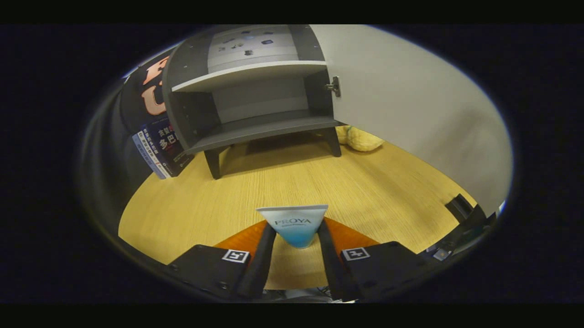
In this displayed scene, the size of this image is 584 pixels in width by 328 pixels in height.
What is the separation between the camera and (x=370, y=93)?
238 millimetres

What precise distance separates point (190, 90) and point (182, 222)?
465 millimetres

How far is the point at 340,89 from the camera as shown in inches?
13.33

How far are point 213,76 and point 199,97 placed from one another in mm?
202

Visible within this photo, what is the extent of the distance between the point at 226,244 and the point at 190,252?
3.3 centimetres

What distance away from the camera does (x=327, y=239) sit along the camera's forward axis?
0.102 metres

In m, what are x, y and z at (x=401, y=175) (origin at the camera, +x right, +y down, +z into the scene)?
(0.285, 0.016, 0.330)

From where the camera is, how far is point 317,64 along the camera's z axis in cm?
33.5

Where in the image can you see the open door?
[410,114]

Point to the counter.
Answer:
(292, 182)

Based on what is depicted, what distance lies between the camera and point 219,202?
1.080 ft

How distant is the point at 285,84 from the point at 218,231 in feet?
2.330

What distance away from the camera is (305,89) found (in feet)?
2.078

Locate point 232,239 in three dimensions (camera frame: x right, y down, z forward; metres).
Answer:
(-0.050, 0.064, 0.099)

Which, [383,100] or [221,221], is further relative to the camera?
[221,221]

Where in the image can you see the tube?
(294, 224)

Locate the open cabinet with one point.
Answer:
(255, 123)

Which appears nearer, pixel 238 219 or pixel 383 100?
pixel 383 100

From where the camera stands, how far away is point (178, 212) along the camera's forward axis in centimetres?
29.9

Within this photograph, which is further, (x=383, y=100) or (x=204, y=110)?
(x=204, y=110)

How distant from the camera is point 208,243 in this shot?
0.226m
